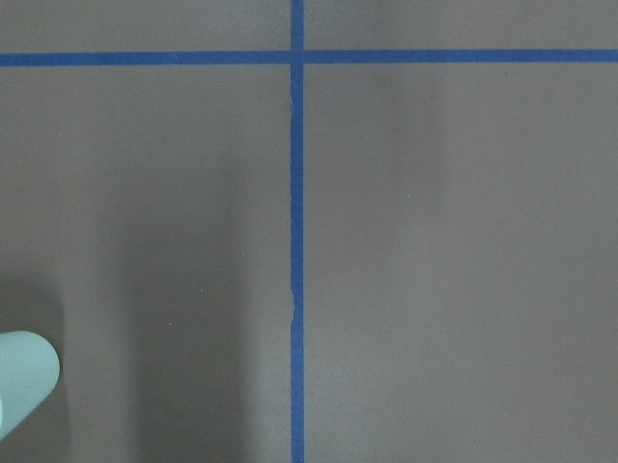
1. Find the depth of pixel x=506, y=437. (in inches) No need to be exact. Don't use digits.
fourteen inches
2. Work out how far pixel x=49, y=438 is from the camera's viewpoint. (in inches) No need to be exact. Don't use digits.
fourteen inches
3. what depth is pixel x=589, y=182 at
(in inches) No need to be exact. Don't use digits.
thirteen inches
